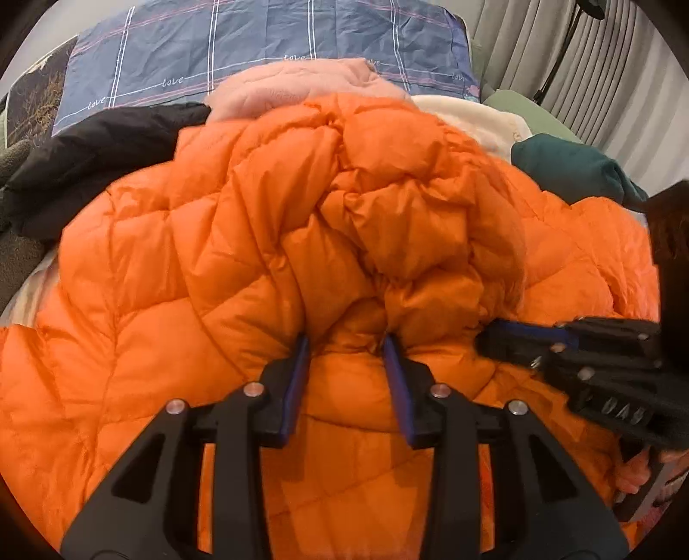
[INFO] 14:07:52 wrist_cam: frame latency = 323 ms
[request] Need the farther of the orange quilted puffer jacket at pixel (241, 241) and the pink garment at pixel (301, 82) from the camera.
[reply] The pink garment
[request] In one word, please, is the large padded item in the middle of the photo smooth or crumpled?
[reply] Crumpled
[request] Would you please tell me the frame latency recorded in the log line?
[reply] The recorded frame latency is 323 ms.
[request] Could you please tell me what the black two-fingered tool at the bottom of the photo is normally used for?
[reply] It is normally used for grasping and picking up objects.
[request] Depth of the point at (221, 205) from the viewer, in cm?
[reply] 11.0 cm
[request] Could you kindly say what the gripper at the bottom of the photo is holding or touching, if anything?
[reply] Orange quilted fabric
